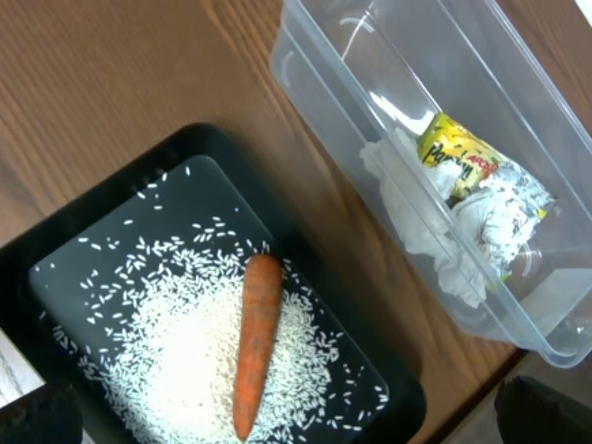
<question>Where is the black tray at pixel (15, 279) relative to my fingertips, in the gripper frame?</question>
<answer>left 18.3 cm, down 7.9 cm, forward 18.6 cm</answer>
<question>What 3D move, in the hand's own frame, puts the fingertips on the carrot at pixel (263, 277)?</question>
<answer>left 1.6 cm, down 8.5 cm, forward 20.1 cm</answer>
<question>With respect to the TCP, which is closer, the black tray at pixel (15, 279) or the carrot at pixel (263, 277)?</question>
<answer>the carrot</answer>
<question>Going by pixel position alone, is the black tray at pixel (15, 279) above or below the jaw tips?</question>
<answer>above</answer>
